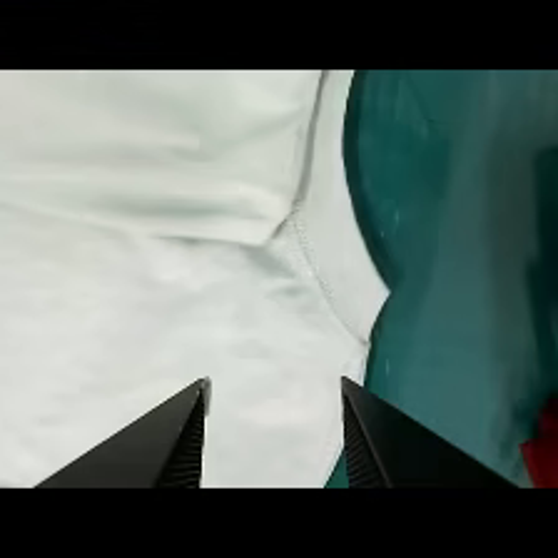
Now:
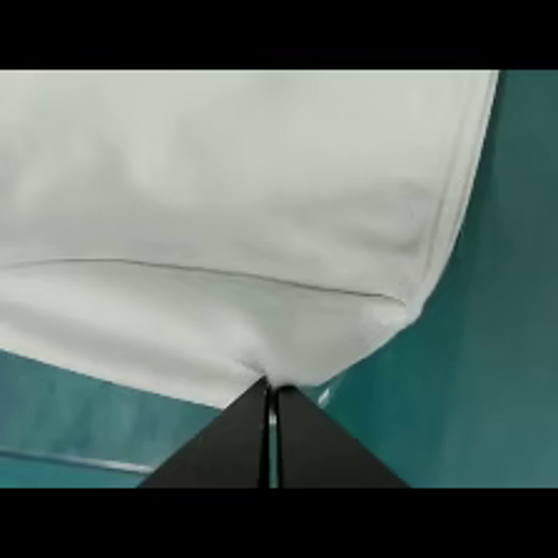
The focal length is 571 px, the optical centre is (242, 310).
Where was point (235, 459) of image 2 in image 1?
on the gripper
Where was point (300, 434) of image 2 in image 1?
on the gripper
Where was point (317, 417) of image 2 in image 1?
on the gripper
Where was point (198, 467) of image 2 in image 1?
on the gripper
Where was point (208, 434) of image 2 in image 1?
on the gripper
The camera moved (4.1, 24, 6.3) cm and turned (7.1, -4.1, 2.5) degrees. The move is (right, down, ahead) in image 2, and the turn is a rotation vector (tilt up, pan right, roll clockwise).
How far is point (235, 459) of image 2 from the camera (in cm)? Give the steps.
Same point in image 1: it moves with the camera, so can't triangulate
Depth ≈ 11.5 cm
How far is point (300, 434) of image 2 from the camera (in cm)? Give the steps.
Same point in image 1: it moves with the camera, so can't triangulate
Depth ≈ 12.7 cm
